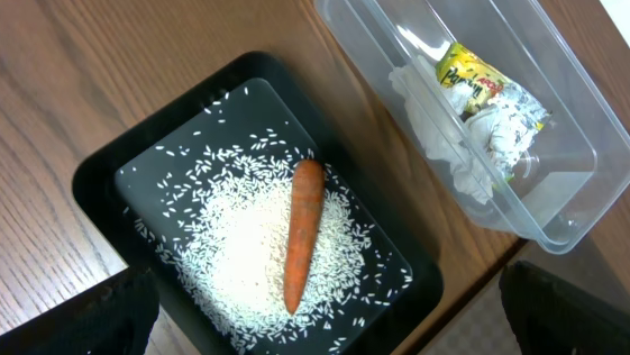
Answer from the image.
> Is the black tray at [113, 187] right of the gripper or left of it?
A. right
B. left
B
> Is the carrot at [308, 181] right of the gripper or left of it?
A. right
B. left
B
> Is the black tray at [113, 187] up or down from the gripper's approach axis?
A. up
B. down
B
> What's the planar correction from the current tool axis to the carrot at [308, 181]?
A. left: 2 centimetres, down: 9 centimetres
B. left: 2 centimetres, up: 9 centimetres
A
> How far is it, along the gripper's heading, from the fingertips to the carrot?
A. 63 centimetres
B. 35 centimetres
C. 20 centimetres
C
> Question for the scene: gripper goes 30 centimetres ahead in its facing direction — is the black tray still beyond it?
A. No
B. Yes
A
